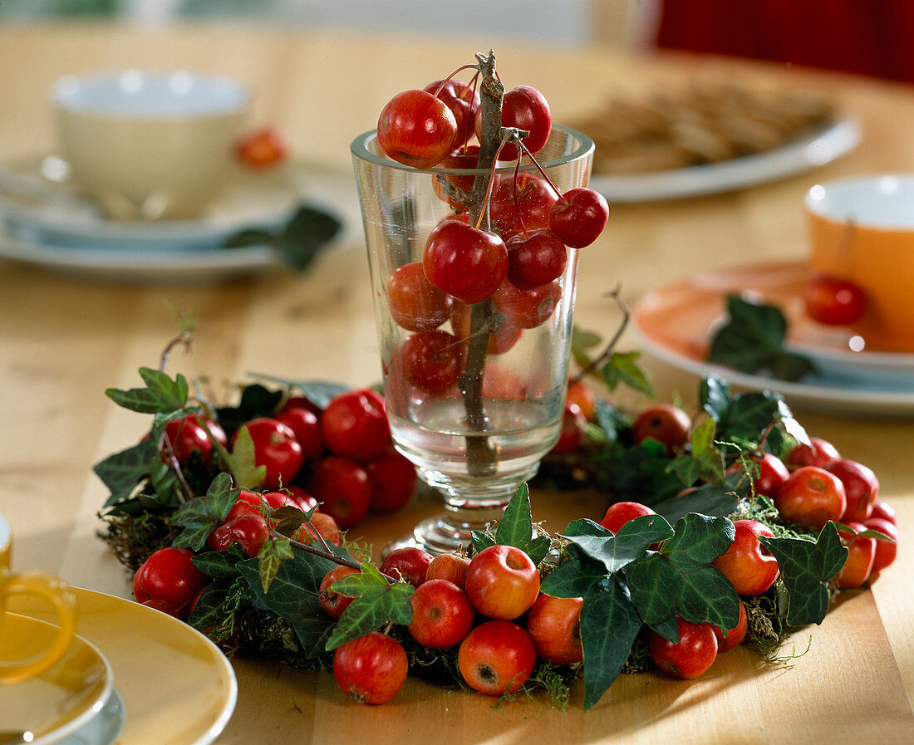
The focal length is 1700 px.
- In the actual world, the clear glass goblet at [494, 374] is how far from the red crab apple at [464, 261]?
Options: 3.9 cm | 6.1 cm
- 6.1 cm
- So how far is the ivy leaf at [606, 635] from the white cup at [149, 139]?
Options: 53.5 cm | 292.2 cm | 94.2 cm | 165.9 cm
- 53.5 cm
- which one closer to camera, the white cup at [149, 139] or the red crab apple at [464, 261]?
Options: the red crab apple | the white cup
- the red crab apple
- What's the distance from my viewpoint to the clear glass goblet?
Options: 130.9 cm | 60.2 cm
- 60.2 cm
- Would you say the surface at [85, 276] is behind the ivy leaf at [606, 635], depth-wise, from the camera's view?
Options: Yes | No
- Yes
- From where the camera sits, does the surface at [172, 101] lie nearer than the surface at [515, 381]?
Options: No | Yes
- No
